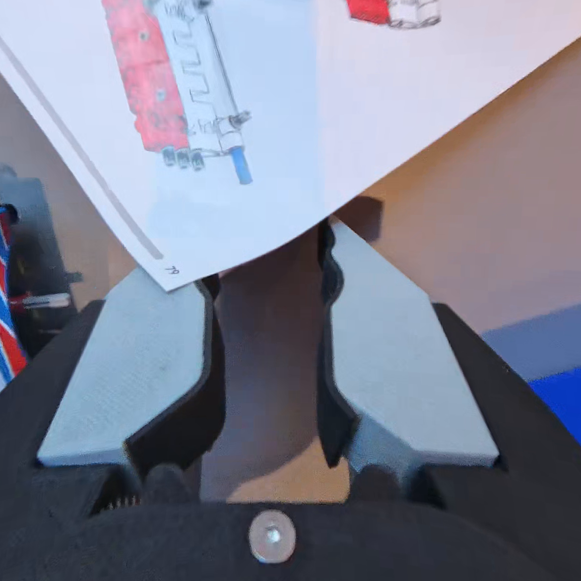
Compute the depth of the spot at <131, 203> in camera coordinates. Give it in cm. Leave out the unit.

13.9

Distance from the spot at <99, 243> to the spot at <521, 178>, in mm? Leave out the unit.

165

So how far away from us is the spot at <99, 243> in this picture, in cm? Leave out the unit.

15.3

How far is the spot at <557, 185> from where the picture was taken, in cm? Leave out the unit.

16.0

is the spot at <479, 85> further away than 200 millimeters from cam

nope

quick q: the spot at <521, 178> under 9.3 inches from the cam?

yep

